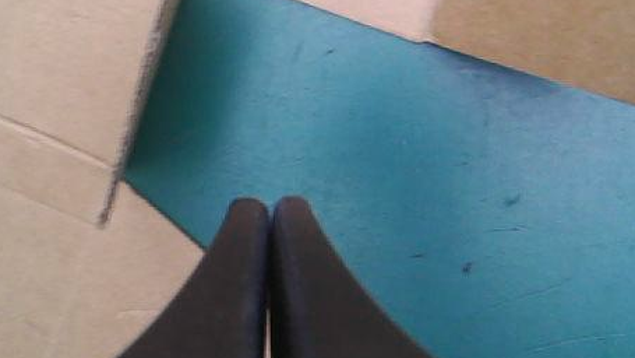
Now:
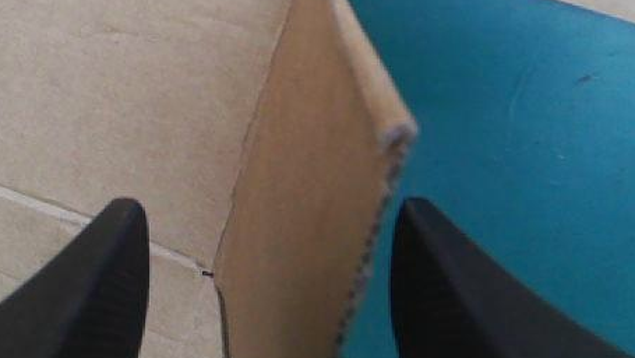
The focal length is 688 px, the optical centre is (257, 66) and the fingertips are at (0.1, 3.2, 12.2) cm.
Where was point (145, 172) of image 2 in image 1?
[84, 104]
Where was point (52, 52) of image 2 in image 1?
[36, 27]
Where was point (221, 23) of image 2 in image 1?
[136, 12]
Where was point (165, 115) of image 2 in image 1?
[99, 67]
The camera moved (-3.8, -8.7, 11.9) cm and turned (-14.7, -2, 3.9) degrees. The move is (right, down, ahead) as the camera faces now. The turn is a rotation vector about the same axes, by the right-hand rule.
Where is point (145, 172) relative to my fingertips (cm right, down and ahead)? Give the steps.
Same point in image 1: (84, 104)
Lens distortion: small
With the camera's turn undone = (84, 104) rotated by (14.7, 2, -3.9) degrees = (104, -63)
Parallax in y = -63 - 172 = -235 px
Pixels from centre = -63 - 66 = -129 px
Depth = (focal length * move down - pixels from centre * move ahead) / parallax = (688 * (-8.7) - (-129) * 11.9) / (-235) = (-5985.6 - (-1535.1)) / (-235) = -4450.5 / (-235) = 18.9 cm
Right of the camera = (x - centre x) * depth / focal length = (145 - 257) * 18.9 / 688 = -3.1 cm
Down from the camera = (y - centre y) * depth / focal length = (172 - 66) * 18.9 / 688 = 2.9 cm
From the fingertips = (right, down, depth) - fingertips = (-3.1, 2.9, 18.9) - (0.1, 3.2, 12.2) = (-3.2, -0.3, 6.7) cm
If I closed now, would that point be between the fingertips? no
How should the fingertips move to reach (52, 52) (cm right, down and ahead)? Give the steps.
Same point in image 1: (36, 27)
Lens distortion: small
With the camera's turn undone = (36, 27) rotated by (14.7, 2, -3.9) degrees = (44, -140)
Parallax in y = -140 - 52 = -192 px
Pixels from centre = -140 - 66 = -206 px
Depth = (focal length * move down - pixels from centre * move ahead) / parallax = (688 * (-8.7) - (-206) * 11.9) / (-192) = (-5985.6 - (-2451.4)) / (-192) = -3534.2 / (-192) = 18.4 cm
Right of the camera = (x - centre x) * depth / focal length = (52 - 257) * 18.4 / 688 = -5.5 cm
Down from the camera = (y - centre y) * depth / focal length = (52 - 66) * 18.4 / 688 = -0.4 cm
From the fingertips = (right, down, depth) - fingertips = (-5.5, -0.4, 18.4) - (0.1, 3.2, 12.2) = (-5.6, -3.6, 6.2) cm
If I closed now, would that point be between the fingertips? no
